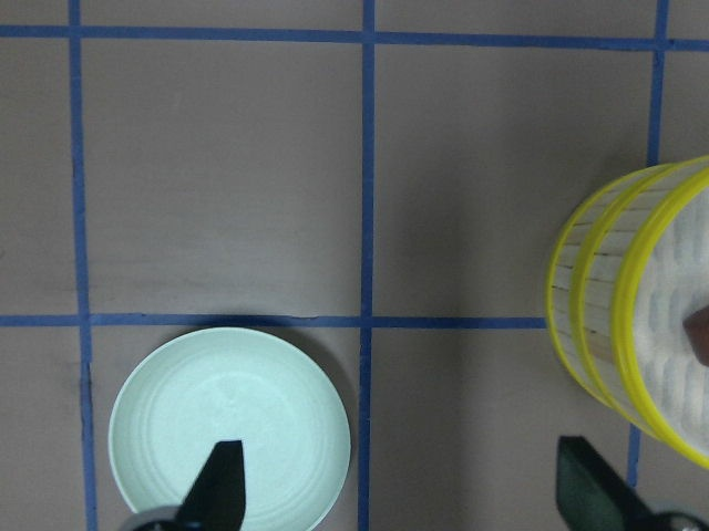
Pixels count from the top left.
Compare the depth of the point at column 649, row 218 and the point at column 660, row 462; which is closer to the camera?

the point at column 649, row 218

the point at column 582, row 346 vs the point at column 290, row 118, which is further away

the point at column 290, row 118

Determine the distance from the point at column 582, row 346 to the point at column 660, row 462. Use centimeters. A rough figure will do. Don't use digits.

nineteen centimetres

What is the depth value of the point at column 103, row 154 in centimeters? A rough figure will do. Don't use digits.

forty-three centimetres

